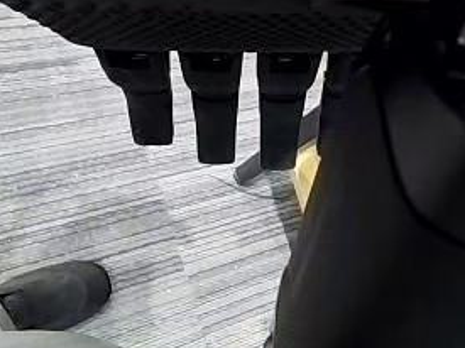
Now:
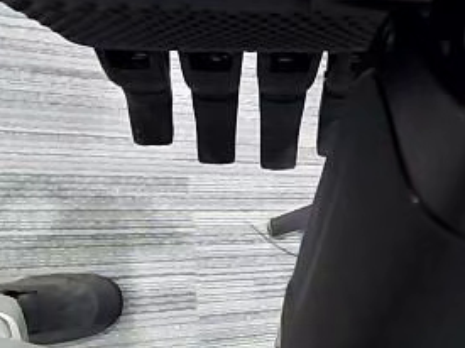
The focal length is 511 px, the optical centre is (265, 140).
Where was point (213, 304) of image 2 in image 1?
[200, 262]
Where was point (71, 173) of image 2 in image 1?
[27, 169]
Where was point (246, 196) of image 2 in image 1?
hidden
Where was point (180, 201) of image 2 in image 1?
[143, 172]
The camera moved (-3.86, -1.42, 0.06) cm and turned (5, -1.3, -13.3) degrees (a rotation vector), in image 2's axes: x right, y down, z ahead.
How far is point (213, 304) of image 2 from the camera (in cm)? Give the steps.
Same point in image 1: (200, 262)
Lens distortion: small
Without the rotation = (200, 262) rotated by (-5, 1.3, 13.3) degrees = (178, 292)
Disparity in x = 178 − 213 = -35 px
Pixels from centre = 178 − 265 = -87 px
Depth = (focal length × move right − pixels from centre × move ahead) / disparity = (511 × (-3.86) − (-87) × 0.06) / (-35) = (-1972.46 − (-5.22)) / (-35) = -1967.24 / (-35) = 56.2 cm
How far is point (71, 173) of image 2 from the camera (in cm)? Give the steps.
Same point in image 1: (27, 169)
Lens distortion: small
Without the rotation = (27, 169) rotated by (-5, 1.3, 13.3) degrees = (35, 159)
Disparity in x = 35 − 71 = -36 px
Pixels from centre = 35 − 265 = -230 px
Depth = (focal length × move right − pixels from centre × move ahead) / disparity = (511 × (-3.86) − (-230) × 0.06) / (-36) = (-1972.46 − (-13.8)) / (-36) = -1958.66 / (-36) = 54.4 cm
